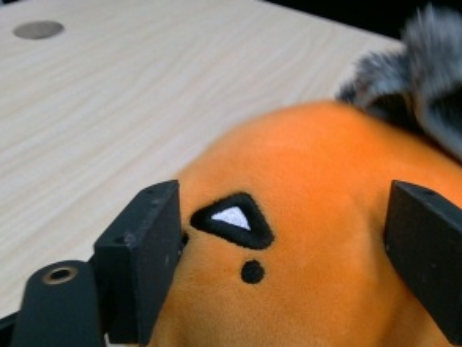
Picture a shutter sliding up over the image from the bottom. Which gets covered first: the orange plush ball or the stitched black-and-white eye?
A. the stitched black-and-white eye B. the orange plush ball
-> B. the orange plush ball
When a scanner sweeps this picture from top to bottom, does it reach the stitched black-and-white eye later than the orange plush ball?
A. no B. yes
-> A. no
